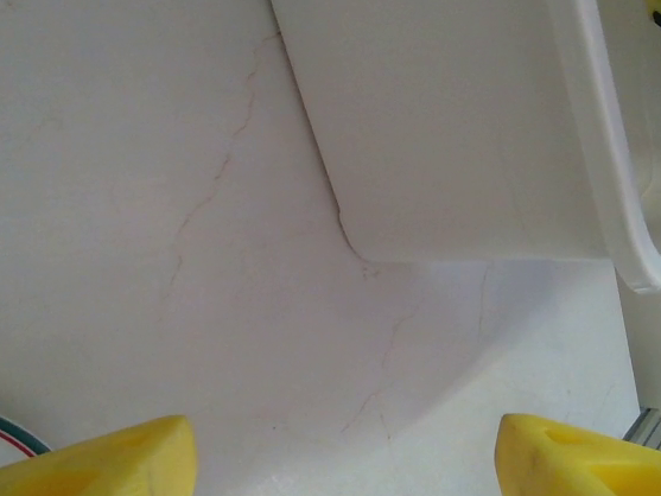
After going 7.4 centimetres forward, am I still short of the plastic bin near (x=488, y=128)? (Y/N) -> Y
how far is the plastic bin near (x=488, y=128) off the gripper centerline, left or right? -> 0.063 metres right
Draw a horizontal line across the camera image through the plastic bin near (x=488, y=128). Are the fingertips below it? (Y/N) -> Y
